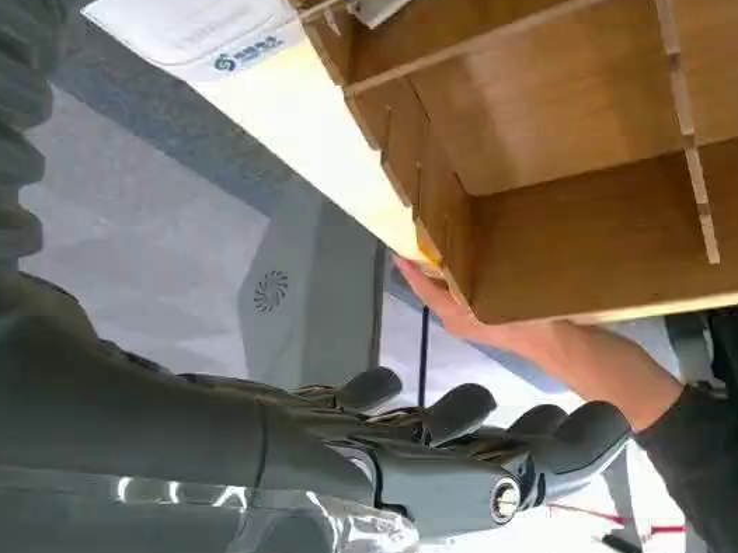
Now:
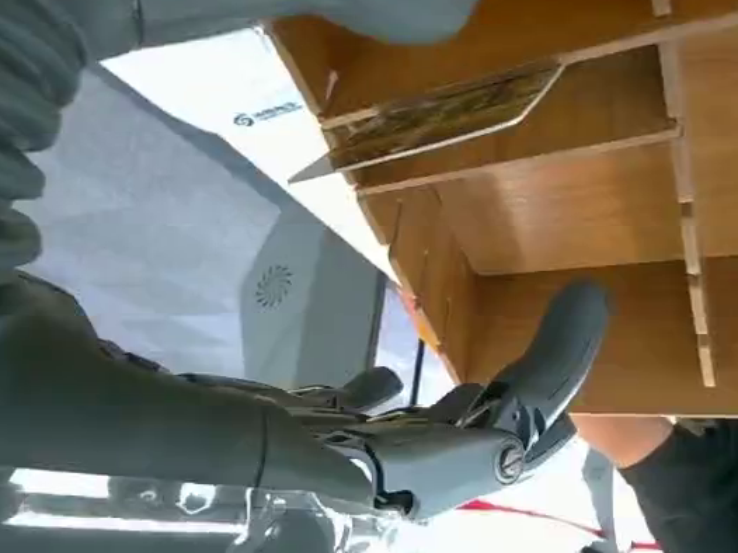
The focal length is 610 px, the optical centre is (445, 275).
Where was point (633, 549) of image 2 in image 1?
[653, 533]
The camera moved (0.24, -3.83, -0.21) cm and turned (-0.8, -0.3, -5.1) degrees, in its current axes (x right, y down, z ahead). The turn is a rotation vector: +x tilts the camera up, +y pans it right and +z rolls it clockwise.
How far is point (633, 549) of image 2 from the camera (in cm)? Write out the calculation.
In image 1: (653, 533)
Lens distortion: small
Without the rotation = (653, 533) rotated by (0.8, 0.3, 5.1) degrees = (632, 541)
Disparity in y = 541 − 549 = -8 px, too small to triangulate
Depth by eye ≈ 350.4 cm
